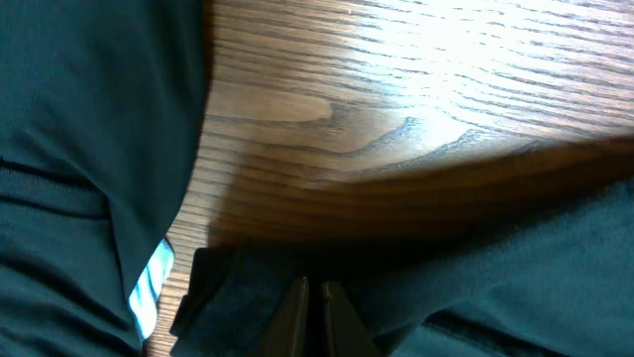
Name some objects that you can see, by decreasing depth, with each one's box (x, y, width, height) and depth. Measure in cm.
- light blue cloth: [129, 239, 46, 101], 19.6 cm
- dark teal garment: [0, 0, 206, 356], 14.3 cm

